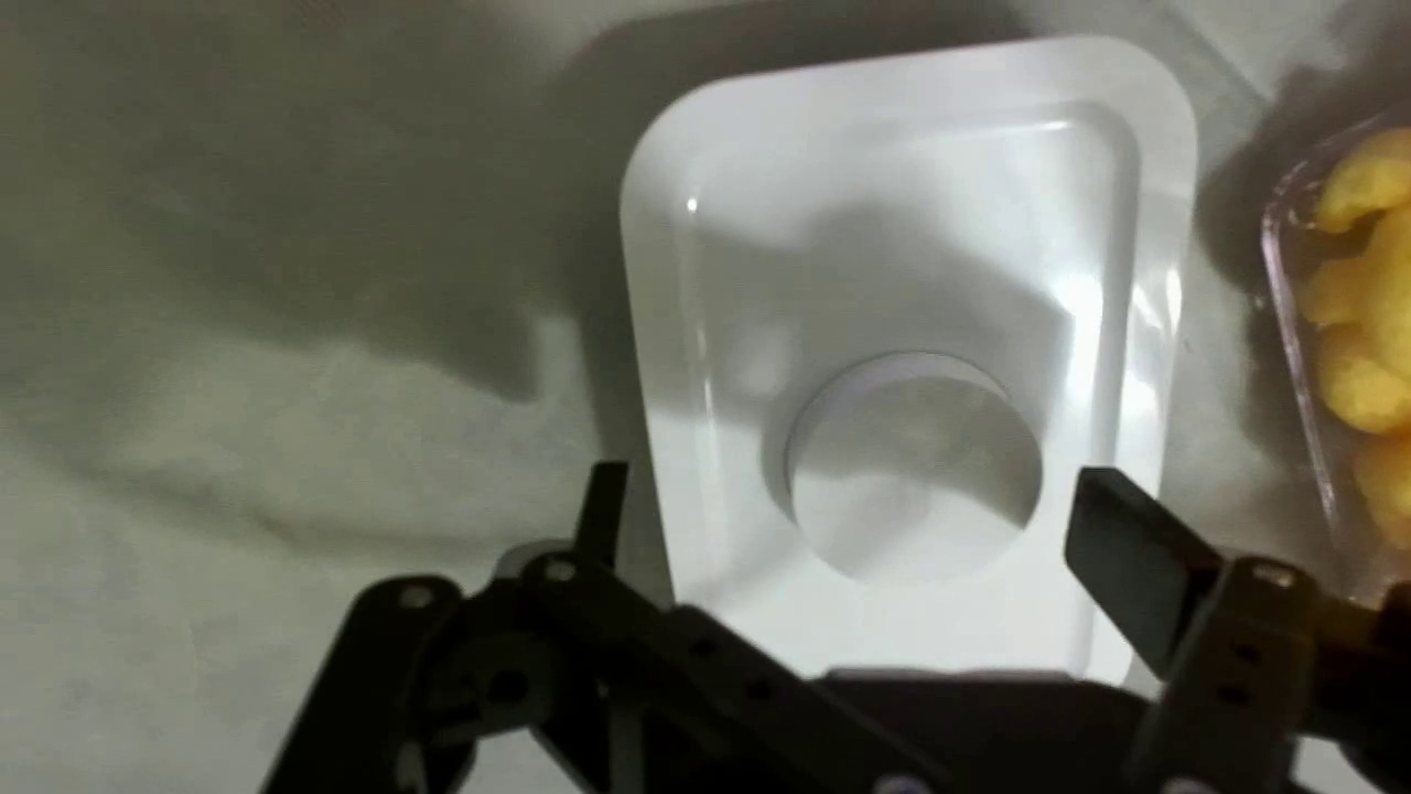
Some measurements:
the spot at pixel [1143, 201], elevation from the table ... 0.033 metres
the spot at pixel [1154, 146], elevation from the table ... 0.033 metres
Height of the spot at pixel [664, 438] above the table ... 0.033 metres
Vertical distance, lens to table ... 0.182 metres
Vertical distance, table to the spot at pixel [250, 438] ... 0.000 metres
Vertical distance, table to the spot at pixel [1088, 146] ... 0.032 metres
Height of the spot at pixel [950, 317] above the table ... 0.032 metres
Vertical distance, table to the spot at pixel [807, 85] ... 0.033 metres
